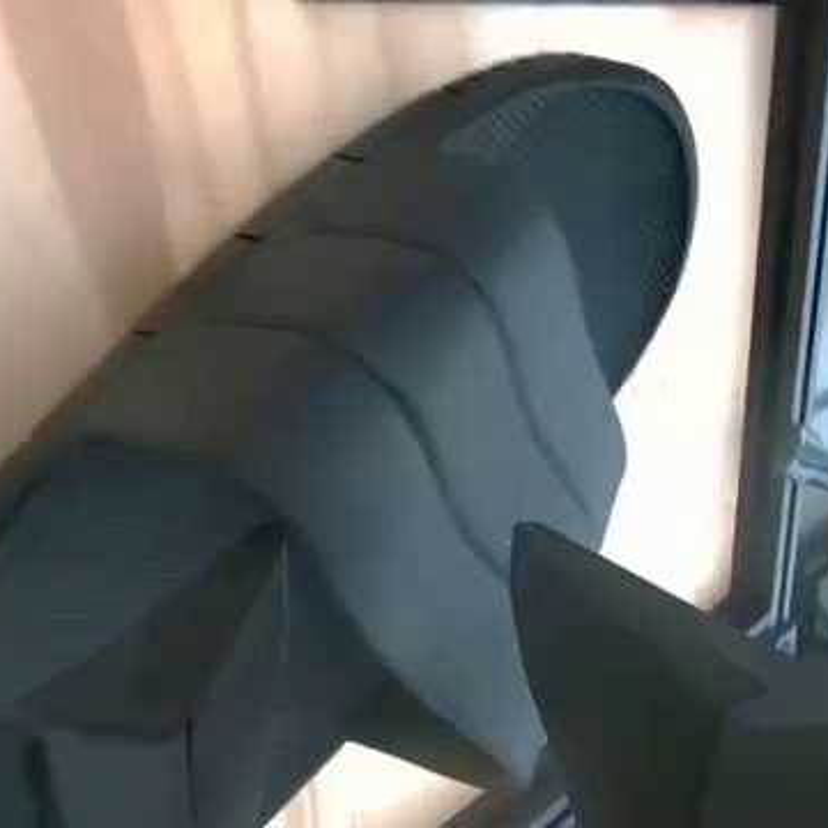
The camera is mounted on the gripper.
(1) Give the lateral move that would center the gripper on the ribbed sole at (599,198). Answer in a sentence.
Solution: Seen from the wrist camera, the ribbed sole at (599,198) is offset from the fingertips by 57 millimetres to the right.
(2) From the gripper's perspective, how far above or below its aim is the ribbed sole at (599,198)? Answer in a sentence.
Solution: On the wrist cam picture, the ribbed sole at (599,198) is away from where the fingers aim, vertically, by 41 millimetres up.
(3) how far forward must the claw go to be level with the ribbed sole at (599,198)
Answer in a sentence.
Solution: The gripper's remaining advance to be level with the ribbed sole at (599,198) is 108 millimetres.
